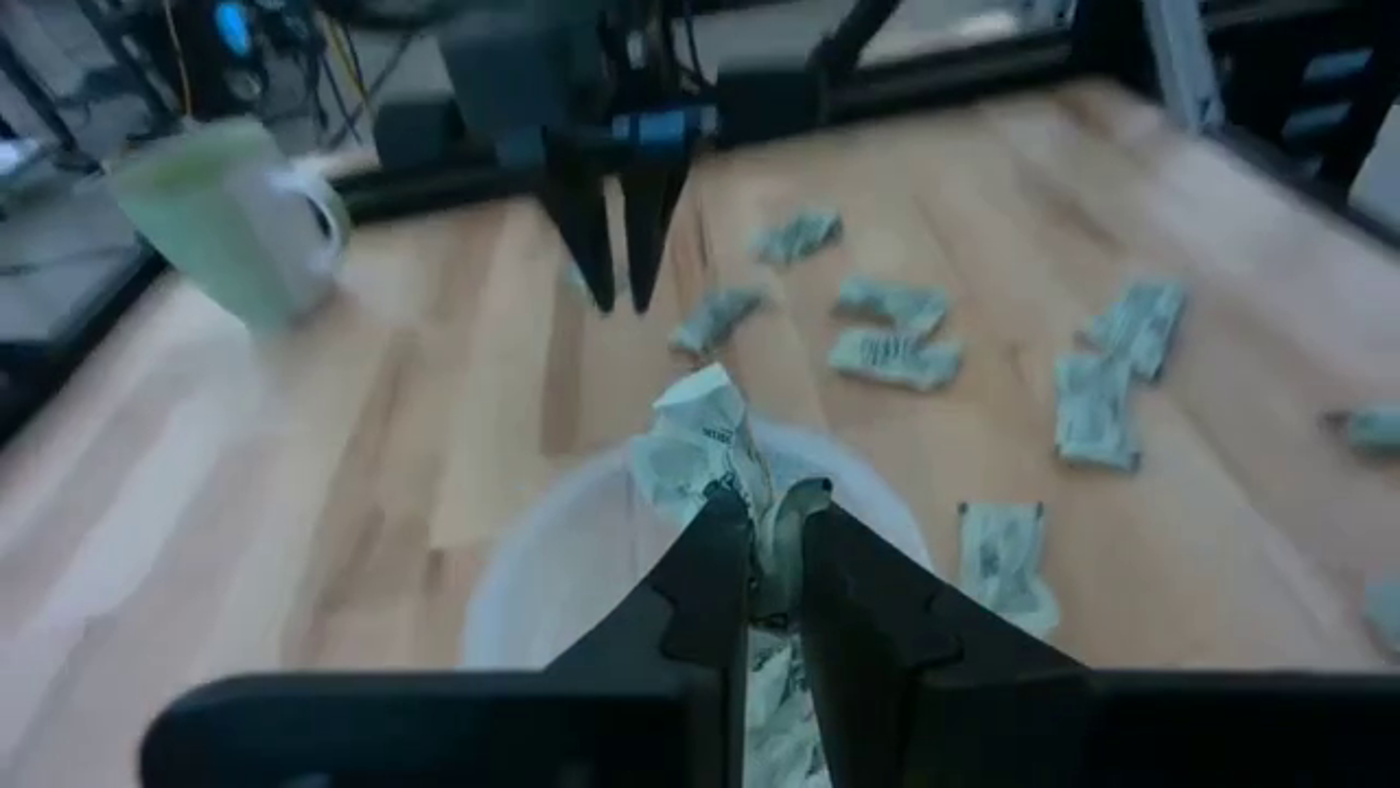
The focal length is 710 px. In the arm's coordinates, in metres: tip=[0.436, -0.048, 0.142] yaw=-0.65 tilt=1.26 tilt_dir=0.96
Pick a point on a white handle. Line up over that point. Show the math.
White handle: pixel (335, 213)
Going straight down, the gripper lands: below the picture
Offset right in the picture ≈ -0.242 m
Offset up in the picture ≈ 0.330 m
Picture right, in the arm's axes = (cos(yaw), sin(yaw)) = (cos(-0.65), sin(-0.65)) = (0.796, -0.605)
Picture up, in the arm's axes = (-sin(yaw), cos(yaw)) = (0.605, 0.796)
Move = offset right × picture right + offset up × picture up = -0.242 × (0.796, -0.605) + 0.330 × (0.605, 0.796) = (0.007, 0.409) m
Goal = tip + move = (0.436, -0.048) + (0.007, 0.409) = (0.443, 0.361) m
Distance to move = √(0.007² + 0.409²) = 0.409 m
Already lined up (within 0.02 m)? 0.409 ≥ 0.02, so no
